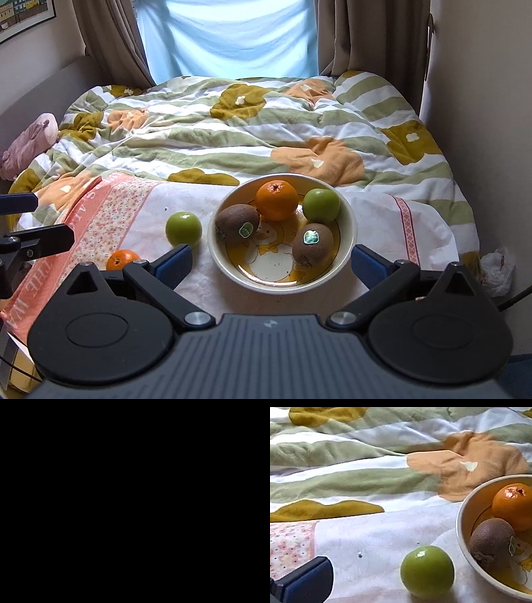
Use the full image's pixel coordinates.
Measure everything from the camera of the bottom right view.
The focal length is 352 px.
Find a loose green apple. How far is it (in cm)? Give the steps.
Pixel: (427, 572)
Endpoints: (400, 574), (454, 570)
Size in pixels = √((454 − 400)² + (574 − 570)²) = 54 px
Actual size ≈ 5.6 cm
Depth = focal length × actual size ÷ size in pixels = 352 × 5.6 ÷ 54 = 36.5 cm
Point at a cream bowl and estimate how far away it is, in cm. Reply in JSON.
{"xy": [464, 529], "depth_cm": 40.5}
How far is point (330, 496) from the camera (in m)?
0.74
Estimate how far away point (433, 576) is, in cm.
34.2
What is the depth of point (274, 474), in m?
0.81
